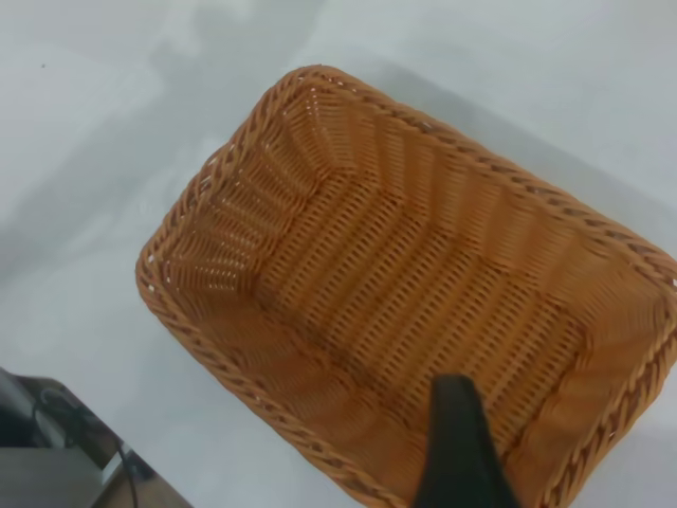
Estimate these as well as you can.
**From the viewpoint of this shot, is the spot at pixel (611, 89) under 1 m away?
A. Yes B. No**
A

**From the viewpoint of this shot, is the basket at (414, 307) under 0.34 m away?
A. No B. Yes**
A

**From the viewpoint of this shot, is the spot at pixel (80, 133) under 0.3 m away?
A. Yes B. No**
B

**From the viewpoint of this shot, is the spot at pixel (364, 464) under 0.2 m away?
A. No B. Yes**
A

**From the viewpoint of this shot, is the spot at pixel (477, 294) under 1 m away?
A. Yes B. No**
A

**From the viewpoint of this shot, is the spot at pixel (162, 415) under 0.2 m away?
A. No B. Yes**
A

